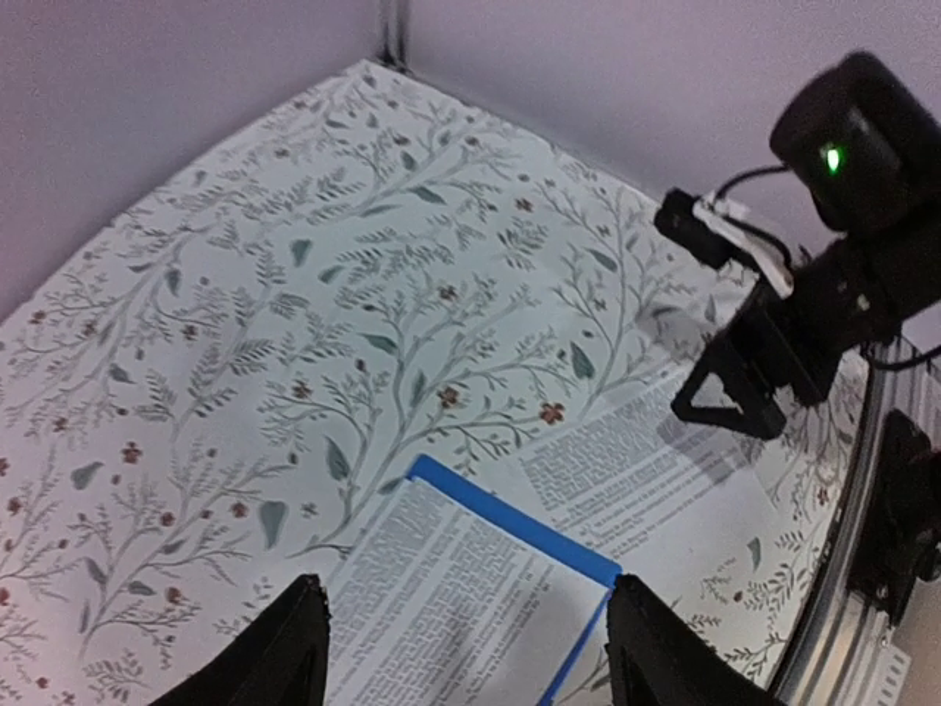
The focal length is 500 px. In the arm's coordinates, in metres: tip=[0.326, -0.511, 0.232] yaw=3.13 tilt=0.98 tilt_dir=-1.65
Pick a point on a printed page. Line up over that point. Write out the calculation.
Printed page: at (452, 614)
Spot straight below the gripper: (433, 613)
Error right in the image ≈ 0.012 m
Error up in the image ≈ 0.000 m
Image right, in the arm's axes = (cos(yaw), sin(yaw)) = (cos(3.13), sin(3.13)) = (-1.000, 0.012)
Image up, in the arm's axes = (-sin(yaw), cos(yaw)) = (-0.012, -1.000)
Move = error right * image right + error up * image up = 0.012 * (-1.000, 0.012) + 0.000 * (-0.012, -1.000) = (-0.012, 0.000) m
New position = tip + move = (0.326, -0.511) + (-0.012, 0.000) = (0.314, -0.511) m
Length of the move = sqrt((-0.012)^2 + 0.000^2) = 0.012 m
Lined up to begin with (within 0.02 m)? 0.012 < 0.02, so yes
